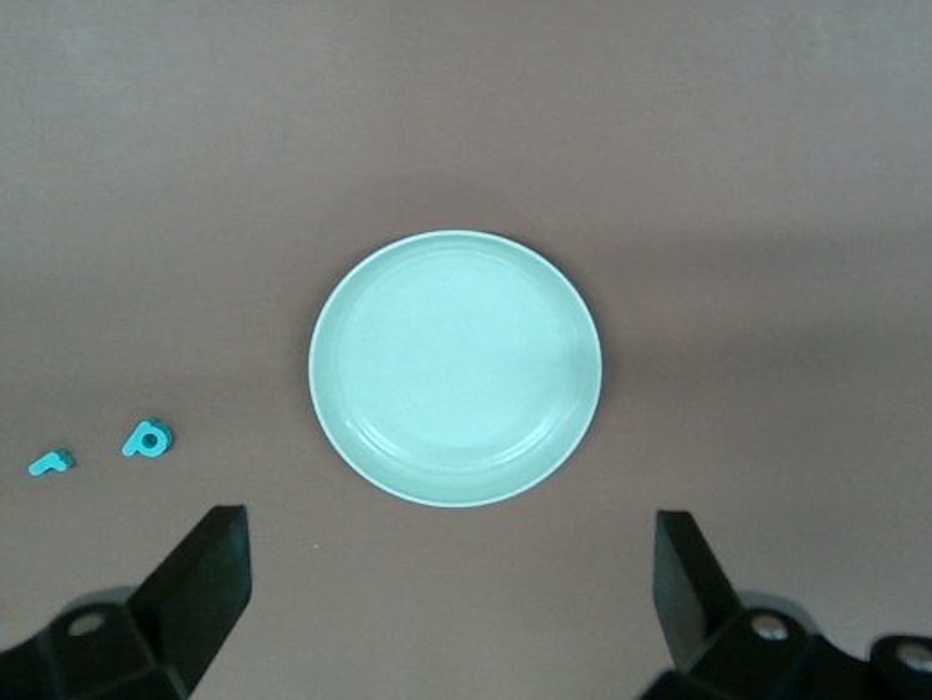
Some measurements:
Query: Is the blue plate's width under 50 cm? True or false?
Result: true
Query: Compute the depth of the blue plate in camera coordinates. (in cm) Roughly is fine. Reply in plain English.
Result: Somewhere near 49 cm.
